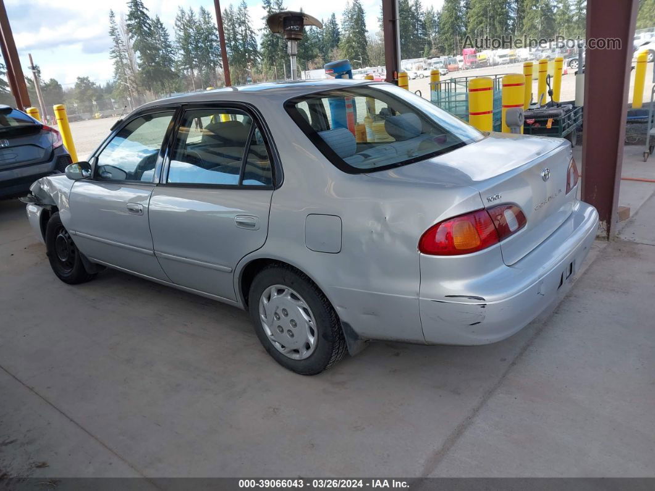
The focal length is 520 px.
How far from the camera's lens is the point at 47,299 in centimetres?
446

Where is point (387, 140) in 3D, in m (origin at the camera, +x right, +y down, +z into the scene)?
(0.35, -0.61, 2.97)

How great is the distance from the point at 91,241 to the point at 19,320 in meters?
0.84

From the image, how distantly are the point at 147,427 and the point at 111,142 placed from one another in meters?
2.22

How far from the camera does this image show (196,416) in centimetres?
271

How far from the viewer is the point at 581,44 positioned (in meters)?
11.3

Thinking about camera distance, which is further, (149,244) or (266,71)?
(266,71)

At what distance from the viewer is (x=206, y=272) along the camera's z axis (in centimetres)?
321

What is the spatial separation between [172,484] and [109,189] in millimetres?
2270

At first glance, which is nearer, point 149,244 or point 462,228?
point 462,228

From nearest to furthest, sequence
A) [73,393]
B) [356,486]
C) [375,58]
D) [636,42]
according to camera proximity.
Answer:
[356,486], [73,393], [636,42], [375,58]

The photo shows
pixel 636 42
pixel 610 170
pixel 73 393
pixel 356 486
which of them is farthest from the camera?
pixel 636 42

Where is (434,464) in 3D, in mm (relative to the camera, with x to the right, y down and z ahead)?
(463, 945, 2230)

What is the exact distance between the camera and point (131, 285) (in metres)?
4.61

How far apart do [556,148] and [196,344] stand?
254cm

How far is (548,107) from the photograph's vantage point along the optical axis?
31.7 feet

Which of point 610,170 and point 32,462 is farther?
point 610,170

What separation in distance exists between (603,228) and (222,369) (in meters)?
3.49

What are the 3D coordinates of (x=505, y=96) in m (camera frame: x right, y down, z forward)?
(3.28, -2.76, 9.53)

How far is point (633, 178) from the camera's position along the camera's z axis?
6348 mm

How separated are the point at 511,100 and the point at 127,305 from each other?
26.0 ft

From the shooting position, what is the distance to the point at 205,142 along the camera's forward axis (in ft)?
10.5

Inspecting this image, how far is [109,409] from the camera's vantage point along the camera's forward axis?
2.84 meters
